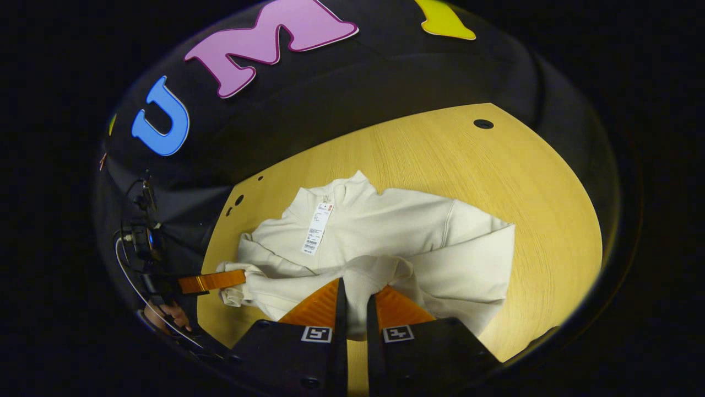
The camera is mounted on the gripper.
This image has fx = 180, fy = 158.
Tell me the distance from the viewpoint to the sweatshirt located at x=385, y=237. Give it in cm. Round it. Answer in JSON. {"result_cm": 26}
How far into the scene is point x=319, y=205, counting from the camera? Give it in cm. Round it. Answer in JSON. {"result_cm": 36}
Pick the nearer of point x=430, y=232 and point x=327, y=239. Answer in JSON. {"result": "point x=430, y=232"}
Next: depth of point x=341, y=149 minus depth of point x=494, y=138. Give it in cm. Round it. Answer in JSON. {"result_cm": 19}
Find the distance between point x=340, y=69 and the camera. Give it in cm. Round it. Answer in JSON. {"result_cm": 28}
Not the pixel distance, the real one: how far is point x=387, y=113 from point x=340, y=69? Give it in cm. Round it. Answer in JSON. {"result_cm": 21}
What's the depth of point x=387, y=113 in this frame? Give it in cm. Round it. Answer in JSON. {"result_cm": 45}
